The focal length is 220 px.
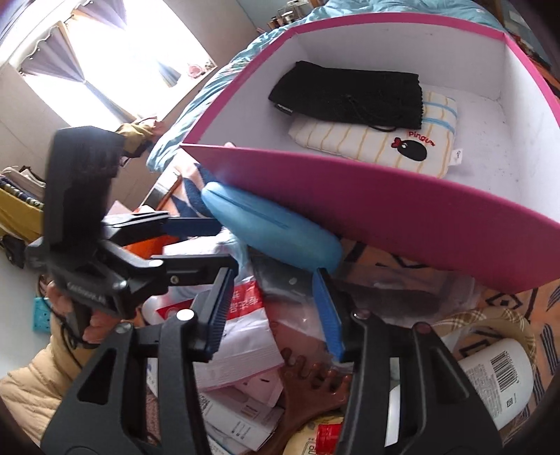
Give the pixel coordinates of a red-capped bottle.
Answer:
(326, 434)

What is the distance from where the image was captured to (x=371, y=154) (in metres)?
0.173

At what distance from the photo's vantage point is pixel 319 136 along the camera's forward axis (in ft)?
0.695

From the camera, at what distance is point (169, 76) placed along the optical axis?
70.12 inches

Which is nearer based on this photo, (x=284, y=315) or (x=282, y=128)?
(x=284, y=315)

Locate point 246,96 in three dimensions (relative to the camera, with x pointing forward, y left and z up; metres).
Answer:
(0.203, 0.026, 0.130)

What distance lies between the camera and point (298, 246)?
0.131m

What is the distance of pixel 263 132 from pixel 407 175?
201 millimetres

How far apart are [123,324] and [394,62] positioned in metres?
0.347

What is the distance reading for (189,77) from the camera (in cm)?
192.5

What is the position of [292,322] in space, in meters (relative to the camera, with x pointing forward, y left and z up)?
(0.136, -0.015, -0.071)

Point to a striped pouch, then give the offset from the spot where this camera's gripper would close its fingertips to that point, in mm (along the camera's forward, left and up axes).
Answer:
(378, 144), offset (43, -98, 105)

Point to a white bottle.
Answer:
[501,375]

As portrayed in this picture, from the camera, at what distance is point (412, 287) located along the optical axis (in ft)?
0.380

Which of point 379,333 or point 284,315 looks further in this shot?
point 284,315

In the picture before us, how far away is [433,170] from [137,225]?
25.8 cm

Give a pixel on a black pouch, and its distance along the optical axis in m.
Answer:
(350, 96), 0.200 m

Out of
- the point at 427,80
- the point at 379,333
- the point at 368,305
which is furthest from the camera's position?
the point at 427,80

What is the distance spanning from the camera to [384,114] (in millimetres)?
172

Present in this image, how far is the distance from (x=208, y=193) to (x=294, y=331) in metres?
0.125

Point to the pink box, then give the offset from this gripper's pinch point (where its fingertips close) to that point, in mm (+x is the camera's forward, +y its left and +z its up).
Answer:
(385, 196), offset (-48, -47, 46)

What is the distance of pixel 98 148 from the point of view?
11.2 cm

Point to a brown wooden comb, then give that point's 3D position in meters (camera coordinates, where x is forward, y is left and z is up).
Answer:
[308,389], at (0.110, -0.025, -0.114)
